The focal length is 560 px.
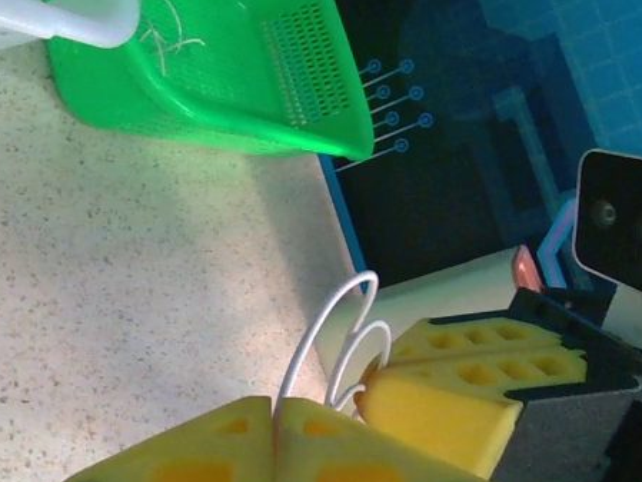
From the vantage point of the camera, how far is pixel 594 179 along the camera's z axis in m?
0.191

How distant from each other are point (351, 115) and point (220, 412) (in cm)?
54.6

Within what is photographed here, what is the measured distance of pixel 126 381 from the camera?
1.109 ft

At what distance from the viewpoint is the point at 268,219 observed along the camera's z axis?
55.0 centimetres

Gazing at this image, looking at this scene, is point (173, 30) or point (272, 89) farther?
point (272, 89)

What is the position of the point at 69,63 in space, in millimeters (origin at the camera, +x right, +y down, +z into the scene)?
(-156, -110, 328)

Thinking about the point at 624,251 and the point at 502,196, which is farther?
the point at 502,196

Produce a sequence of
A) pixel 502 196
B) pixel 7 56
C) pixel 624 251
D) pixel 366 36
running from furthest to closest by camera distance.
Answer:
pixel 366 36 → pixel 502 196 → pixel 7 56 → pixel 624 251

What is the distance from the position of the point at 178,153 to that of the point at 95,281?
0.499 ft

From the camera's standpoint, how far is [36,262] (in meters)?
0.304

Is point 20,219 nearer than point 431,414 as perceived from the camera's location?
No

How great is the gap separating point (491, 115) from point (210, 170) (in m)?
0.367

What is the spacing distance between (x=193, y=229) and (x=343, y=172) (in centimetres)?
35.7

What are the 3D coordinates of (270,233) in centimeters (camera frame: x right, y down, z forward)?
(-5.0, -0.7, 54.8)

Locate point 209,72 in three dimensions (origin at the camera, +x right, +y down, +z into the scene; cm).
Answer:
(-10.7, -16.2, 52.1)

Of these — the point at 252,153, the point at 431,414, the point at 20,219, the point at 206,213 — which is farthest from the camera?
the point at 252,153

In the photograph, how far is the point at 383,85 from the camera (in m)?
0.727

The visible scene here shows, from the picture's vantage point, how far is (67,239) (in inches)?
12.94

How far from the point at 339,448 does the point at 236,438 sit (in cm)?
1.4

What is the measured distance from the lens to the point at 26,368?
0.281 m

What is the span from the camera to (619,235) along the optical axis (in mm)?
184

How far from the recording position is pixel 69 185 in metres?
0.340

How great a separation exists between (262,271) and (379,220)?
274mm
